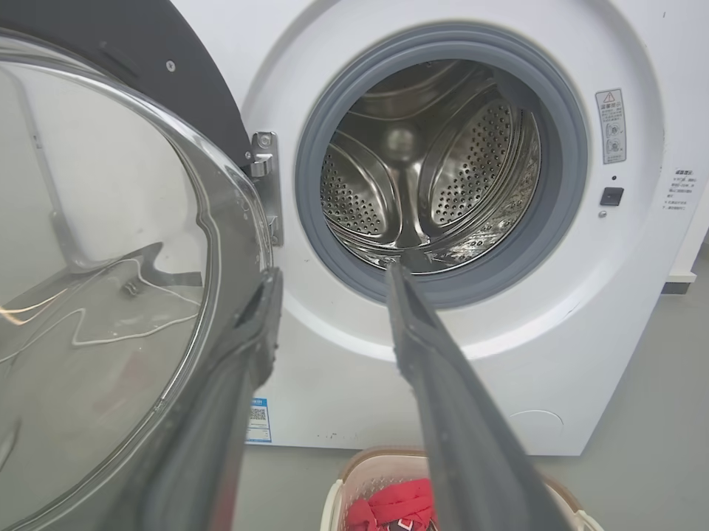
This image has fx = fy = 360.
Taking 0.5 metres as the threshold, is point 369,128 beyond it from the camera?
yep
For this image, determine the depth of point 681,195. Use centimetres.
Maybe 41.0 centimetres.
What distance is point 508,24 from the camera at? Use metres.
Maybe 0.350 metres.
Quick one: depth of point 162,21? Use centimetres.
Looks like 24.4 centimetres.
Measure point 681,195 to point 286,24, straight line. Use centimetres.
The distance is about 47.1 centimetres.
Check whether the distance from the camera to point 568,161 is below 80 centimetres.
yep
